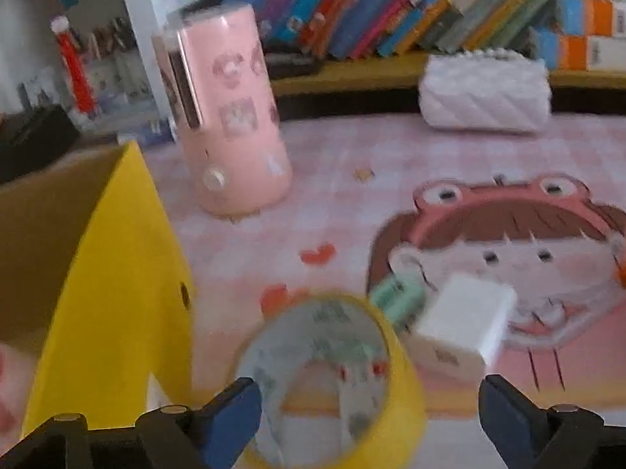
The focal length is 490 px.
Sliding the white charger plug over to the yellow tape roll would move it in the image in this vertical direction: down.
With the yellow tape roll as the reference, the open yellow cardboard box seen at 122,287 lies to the left in the picture.
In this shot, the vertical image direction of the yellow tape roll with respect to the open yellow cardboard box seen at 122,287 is down.
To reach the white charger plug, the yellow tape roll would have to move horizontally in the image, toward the right.
